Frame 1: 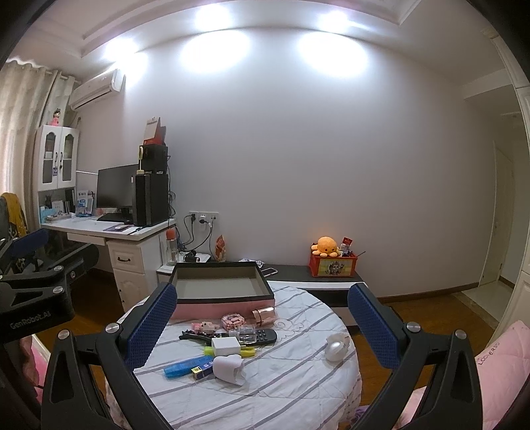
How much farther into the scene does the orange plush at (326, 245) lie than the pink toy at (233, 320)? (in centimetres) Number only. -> 89
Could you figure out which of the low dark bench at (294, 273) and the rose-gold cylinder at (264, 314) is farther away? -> low dark bench
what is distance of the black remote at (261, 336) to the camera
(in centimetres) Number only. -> 39
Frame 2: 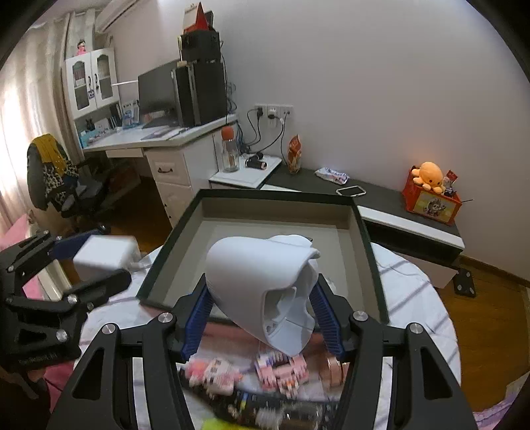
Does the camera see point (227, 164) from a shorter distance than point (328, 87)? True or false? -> false
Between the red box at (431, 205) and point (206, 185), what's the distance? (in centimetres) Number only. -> 121
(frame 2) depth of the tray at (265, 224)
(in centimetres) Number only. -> 35
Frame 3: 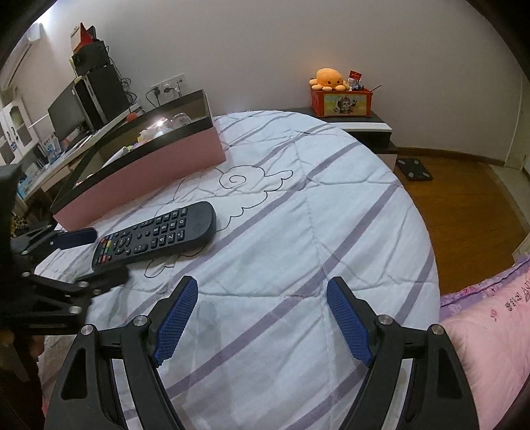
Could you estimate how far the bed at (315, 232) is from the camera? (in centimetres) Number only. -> 14
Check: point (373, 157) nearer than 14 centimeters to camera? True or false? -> false
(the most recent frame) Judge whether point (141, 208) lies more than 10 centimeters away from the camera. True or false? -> true
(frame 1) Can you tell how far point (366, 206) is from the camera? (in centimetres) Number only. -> 143
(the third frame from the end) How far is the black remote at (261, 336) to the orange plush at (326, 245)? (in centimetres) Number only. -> 103
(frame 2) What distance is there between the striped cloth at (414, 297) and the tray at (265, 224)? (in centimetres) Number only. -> 27
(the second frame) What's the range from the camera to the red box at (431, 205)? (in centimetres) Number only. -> 76
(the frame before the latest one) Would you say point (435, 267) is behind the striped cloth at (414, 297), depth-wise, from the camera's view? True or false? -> true
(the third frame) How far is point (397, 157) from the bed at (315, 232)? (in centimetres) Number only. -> 153
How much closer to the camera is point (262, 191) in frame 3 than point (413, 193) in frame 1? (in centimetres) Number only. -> 120
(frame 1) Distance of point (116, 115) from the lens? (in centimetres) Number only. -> 138
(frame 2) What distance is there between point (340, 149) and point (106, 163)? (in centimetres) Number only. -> 207
